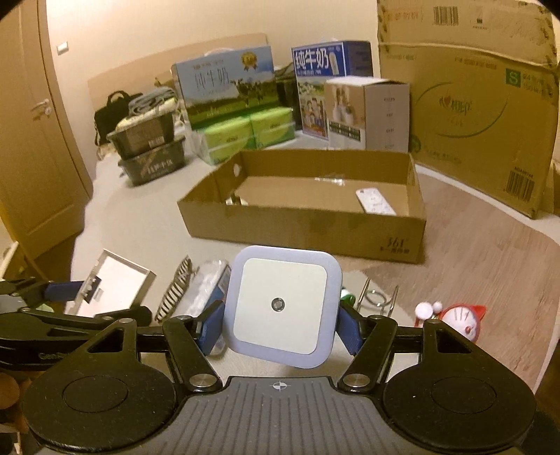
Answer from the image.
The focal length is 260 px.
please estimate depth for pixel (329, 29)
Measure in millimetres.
About 1105 millimetres.
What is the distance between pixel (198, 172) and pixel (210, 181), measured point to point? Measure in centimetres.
23.5 centimetres or so.
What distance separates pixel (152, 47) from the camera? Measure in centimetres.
121.8 centimetres from the camera.
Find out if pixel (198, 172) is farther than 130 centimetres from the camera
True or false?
False.
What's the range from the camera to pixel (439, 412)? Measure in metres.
Looks like 0.040 metres.
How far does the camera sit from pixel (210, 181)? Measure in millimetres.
That's 429 millimetres.
